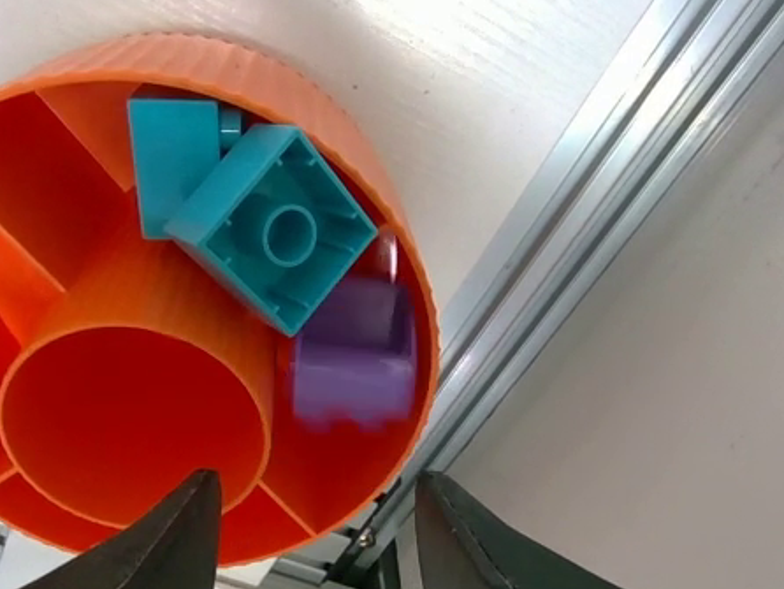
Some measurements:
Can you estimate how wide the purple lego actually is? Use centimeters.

3.2 cm

